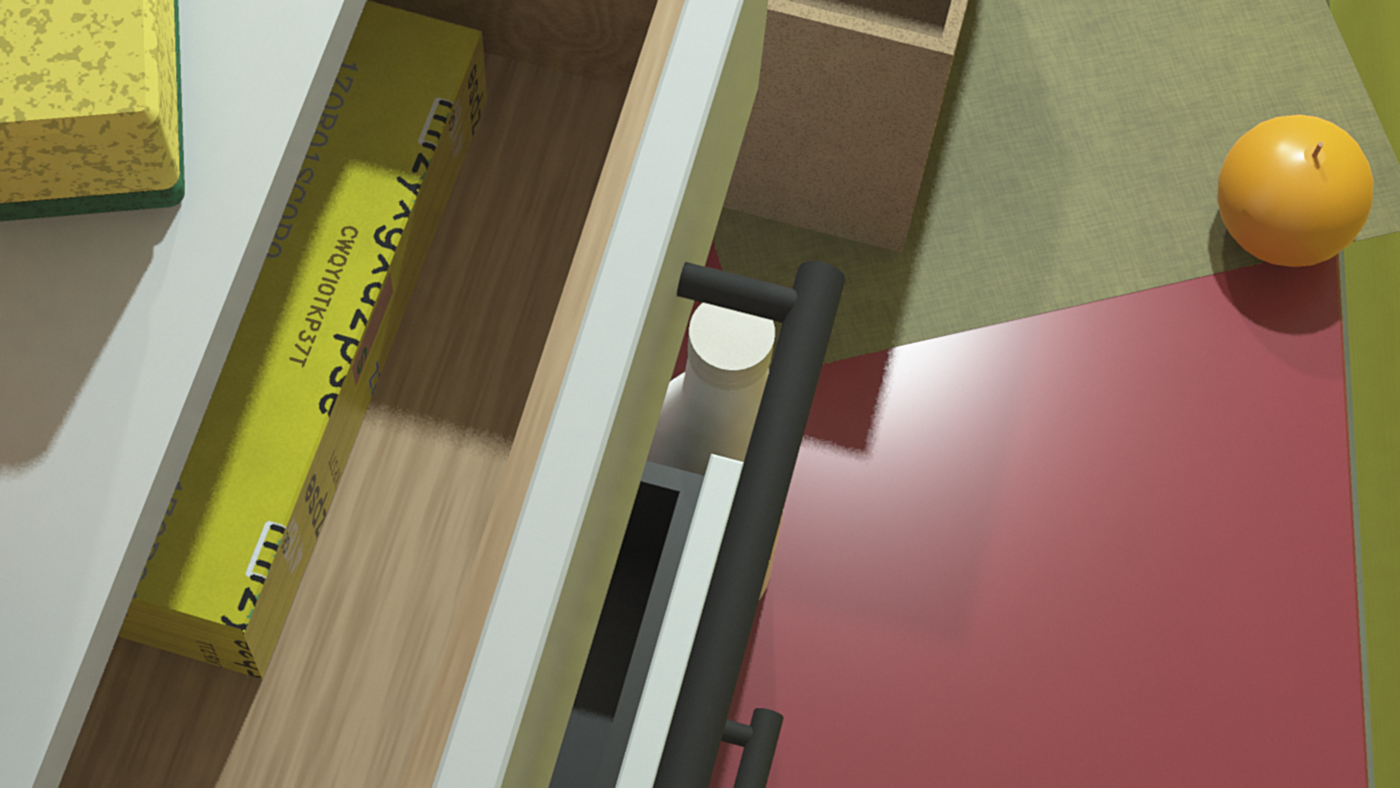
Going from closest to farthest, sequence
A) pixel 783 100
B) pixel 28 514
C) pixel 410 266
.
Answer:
pixel 28 514 < pixel 410 266 < pixel 783 100

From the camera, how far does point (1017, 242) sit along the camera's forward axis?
1100mm

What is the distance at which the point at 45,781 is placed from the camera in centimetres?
41.0

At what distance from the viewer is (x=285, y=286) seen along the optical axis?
1.734ft

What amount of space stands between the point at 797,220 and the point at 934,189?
0.070 m

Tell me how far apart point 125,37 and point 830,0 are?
2.465 ft

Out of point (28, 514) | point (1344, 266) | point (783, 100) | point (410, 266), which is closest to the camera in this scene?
point (28, 514)

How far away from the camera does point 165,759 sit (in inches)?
20.28

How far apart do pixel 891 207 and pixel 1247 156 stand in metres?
0.164

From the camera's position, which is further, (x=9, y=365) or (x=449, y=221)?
(x=449, y=221)

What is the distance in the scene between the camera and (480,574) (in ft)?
1.504

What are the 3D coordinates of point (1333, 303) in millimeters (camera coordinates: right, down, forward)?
(298, -43, 1094)

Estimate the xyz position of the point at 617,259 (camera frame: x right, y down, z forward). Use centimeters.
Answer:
(-1.7, -2.7, 46.9)

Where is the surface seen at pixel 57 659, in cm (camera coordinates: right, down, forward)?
(-11.4, 4.7, 41.3)

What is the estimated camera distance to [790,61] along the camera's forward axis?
0.976 meters

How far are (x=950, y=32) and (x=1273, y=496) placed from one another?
27.1cm

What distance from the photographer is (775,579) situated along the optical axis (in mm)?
1025

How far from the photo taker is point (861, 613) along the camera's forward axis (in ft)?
3.346

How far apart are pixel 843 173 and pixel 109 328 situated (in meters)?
0.636

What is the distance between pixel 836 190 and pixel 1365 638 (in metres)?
0.906

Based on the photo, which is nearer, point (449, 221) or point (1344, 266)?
point (449, 221)

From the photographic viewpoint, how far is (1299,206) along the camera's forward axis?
41.24 inches
